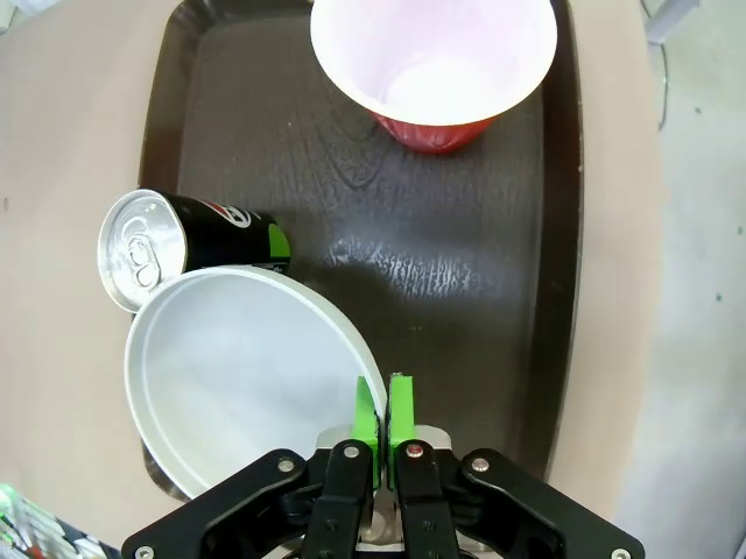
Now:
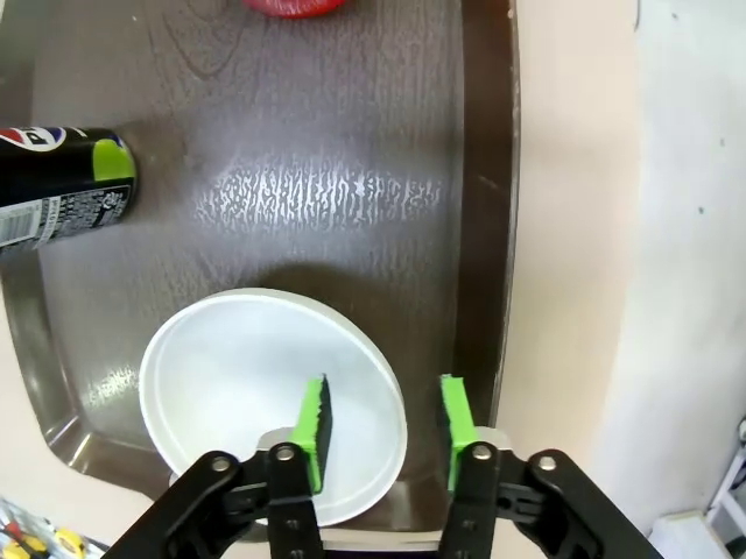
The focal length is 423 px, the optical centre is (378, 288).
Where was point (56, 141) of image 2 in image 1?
[247, 221]
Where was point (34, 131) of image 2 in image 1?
[230, 208]
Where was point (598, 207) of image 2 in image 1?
[628, 304]
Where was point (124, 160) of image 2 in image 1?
[284, 242]
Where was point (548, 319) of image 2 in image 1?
[590, 384]
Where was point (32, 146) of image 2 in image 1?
[234, 221]
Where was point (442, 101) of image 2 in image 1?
[526, 226]
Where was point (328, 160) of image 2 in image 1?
[444, 263]
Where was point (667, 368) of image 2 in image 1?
[683, 450]
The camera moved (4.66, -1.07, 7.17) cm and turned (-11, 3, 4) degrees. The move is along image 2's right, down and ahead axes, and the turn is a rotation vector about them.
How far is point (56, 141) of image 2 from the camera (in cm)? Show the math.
In image 1: (247, 221)
Lens distortion: too large to triangulate
Estimated depth ≈ 12.9 cm
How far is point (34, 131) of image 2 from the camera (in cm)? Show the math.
In image 1: (230, 208)
Lens distortion: too large to triangulate
Estimated depth ≈ 12.1 cm
